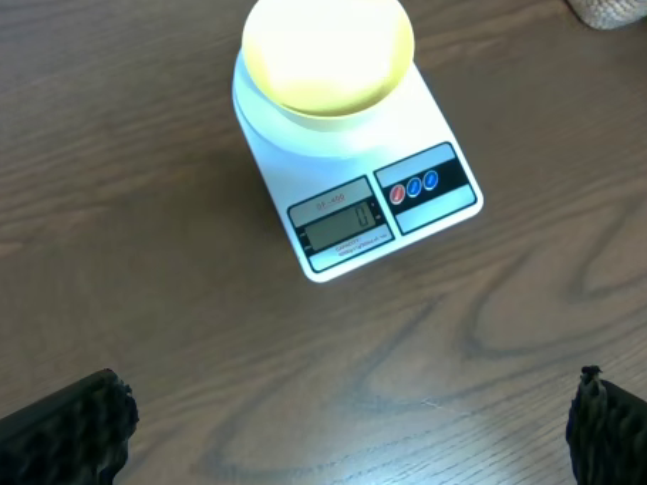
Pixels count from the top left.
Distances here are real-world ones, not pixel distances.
Q: How long would a straight line from the spot at pixel [2, 253] to the spot at pixel [468, 46] be?
A: They're about 42.7 centimetres apart.
Q: Which of the two, the spot at pixel [468, 46] or the spot at pixel [452, 413], is further from the camera?
A: The spot at pixel [468, 46].
Q: Let me know the depth of the spot at pixel [158, 397].
A: The camera is 34.7 centimetres from the spot at pixel [158, 397].
Q: Find the depth of the spot at pixel [248, 342].
A: Its depth is about 35.3 centimetres.
Q: Checking: how far is the spot at pixel [2, 253] from my camera right now?
A: It's about 38.1 centimetres away.
Q: Estimate depth: the spot at pixel [282, 198].
A: Roughly 35.6 centimetres from the viewpoint.
